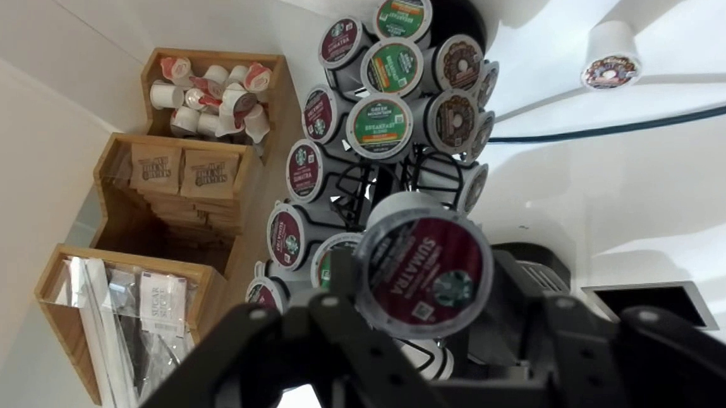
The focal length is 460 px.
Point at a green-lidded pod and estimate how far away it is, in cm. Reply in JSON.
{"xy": [378, 127], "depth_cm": 34.6}
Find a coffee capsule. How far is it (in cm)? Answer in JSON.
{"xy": [425, 275], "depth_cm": 15.5}
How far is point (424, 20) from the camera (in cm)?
38.2
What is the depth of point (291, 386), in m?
0.120
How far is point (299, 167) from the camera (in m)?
0.366
